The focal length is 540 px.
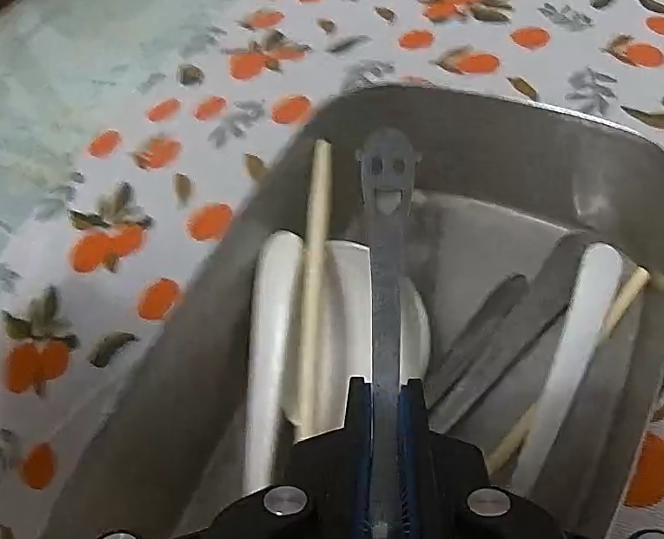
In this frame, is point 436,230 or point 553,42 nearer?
point 436,230

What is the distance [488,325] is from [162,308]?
0.430ft

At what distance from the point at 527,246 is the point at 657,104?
10.8 cm

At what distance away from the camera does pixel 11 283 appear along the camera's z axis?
0.842 feet

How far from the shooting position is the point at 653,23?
0.785 ft

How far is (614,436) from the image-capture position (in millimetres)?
136

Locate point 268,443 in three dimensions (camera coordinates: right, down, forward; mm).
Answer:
(-19, 50, 150)

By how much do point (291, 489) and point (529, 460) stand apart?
0.089 meters

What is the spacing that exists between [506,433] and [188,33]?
344 mm

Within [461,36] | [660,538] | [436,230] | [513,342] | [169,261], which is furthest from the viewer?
[461,36]

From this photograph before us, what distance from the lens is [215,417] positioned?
17.0 cm

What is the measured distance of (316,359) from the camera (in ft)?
0.516

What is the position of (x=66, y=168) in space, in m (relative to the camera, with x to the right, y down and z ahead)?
(-0.169, -0.063, 0.305)

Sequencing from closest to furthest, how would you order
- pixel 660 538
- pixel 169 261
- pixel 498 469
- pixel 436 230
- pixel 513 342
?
pixel 660 538 < pixel 498 469 < pixel 513 342 < pixel 436 230 < pixel 169 261

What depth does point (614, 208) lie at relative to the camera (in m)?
0.159

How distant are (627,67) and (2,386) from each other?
0.346m

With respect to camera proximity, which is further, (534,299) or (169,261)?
(169,261)

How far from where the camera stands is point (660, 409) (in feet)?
0.464

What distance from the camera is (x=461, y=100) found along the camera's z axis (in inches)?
6.47

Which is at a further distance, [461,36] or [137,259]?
[461,36]

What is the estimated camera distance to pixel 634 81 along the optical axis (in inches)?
8.59

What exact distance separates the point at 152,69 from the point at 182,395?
0.269 meters

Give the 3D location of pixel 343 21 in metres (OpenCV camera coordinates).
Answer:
(0.005, -0.152, 0.304)
